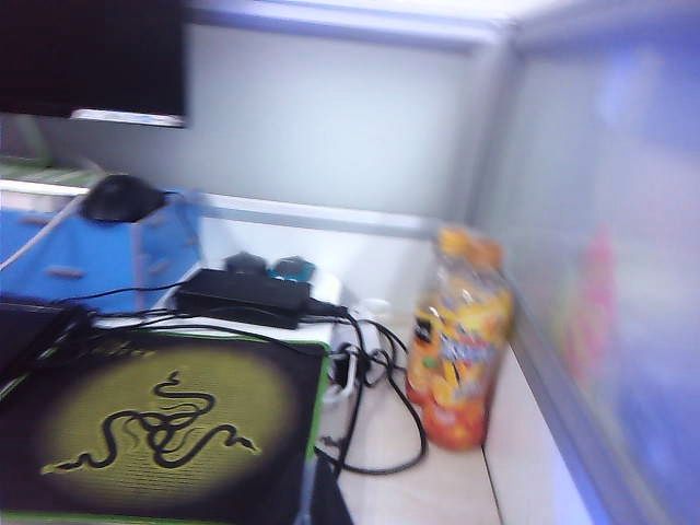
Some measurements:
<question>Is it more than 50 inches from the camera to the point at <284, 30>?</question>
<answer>nope</answer>
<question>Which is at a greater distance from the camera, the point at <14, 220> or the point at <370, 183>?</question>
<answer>The point at <370, 183> is the farther one.</answer>
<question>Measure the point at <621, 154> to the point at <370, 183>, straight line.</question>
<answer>Somewhere around 17.4 inches.</answer>
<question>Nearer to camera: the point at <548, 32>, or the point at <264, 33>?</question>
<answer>The point at <548, 32>, by the look of it.</answer>
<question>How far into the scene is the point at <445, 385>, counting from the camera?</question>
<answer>I'd say 19.7 inches.</answer>
